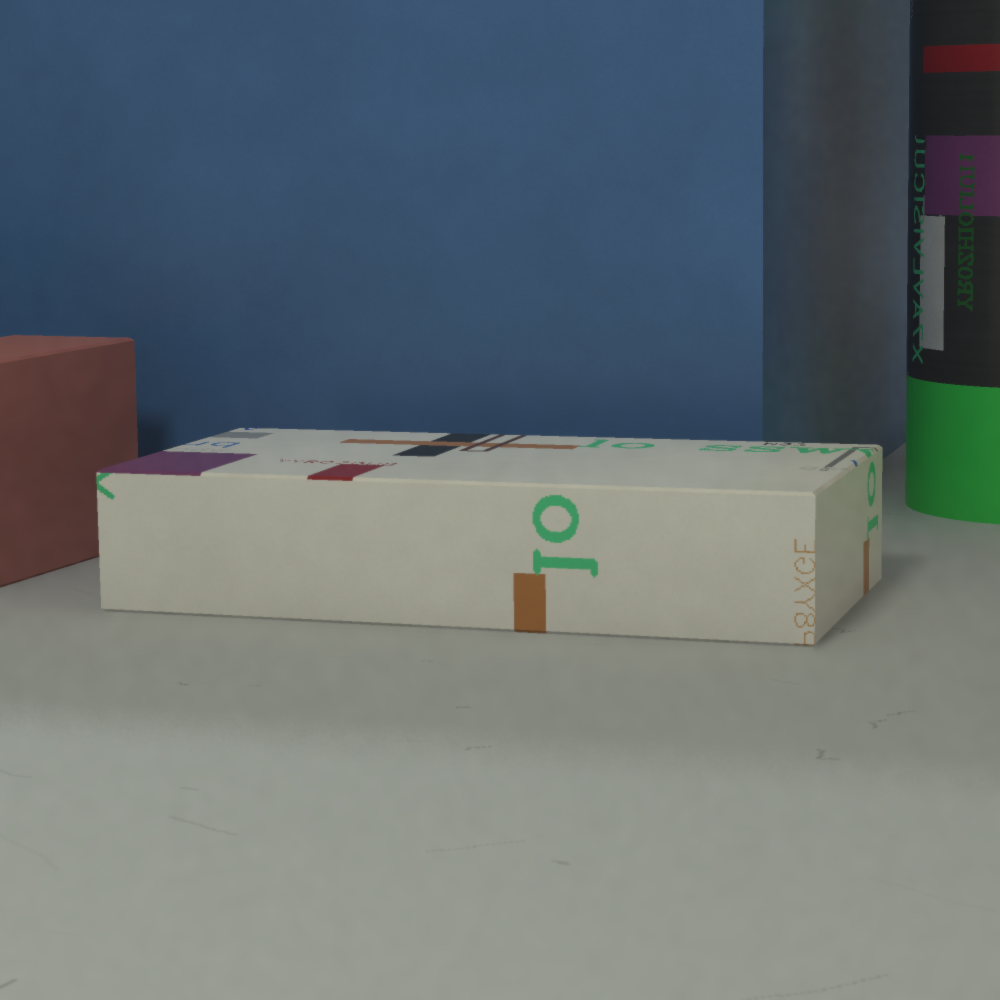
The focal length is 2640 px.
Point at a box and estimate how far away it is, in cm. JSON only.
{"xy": [498, 533], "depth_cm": 61.9}
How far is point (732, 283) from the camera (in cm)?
72.4
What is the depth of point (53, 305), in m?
0.79
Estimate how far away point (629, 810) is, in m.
0.46
